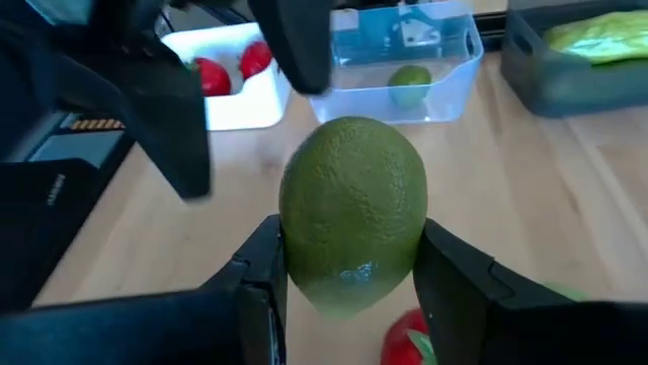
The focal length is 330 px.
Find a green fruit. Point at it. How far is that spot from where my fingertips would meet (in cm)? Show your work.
Where the fingertips would meet: at (356, 239), depth ≈ 10.9 cm
Green fruit: at (354, 181), depth ≈ 8.7 cm
Ahead = object depth − fingertip depth = 8.7 − 10.9 = -2.2 cm
Right of the fingertips ≈ -0.2 cm
Down from the fingertips ≈ -1.9 cm
Distance = √(ahead² + right² + down²) = √((-2.2)² + (-0.2)² + (-1.9)²) = 2.9 cm
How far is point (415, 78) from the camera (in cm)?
37.4
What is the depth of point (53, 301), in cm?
31.9
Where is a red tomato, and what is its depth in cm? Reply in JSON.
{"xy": [215, 77], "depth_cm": 41.8}
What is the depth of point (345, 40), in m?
0.471
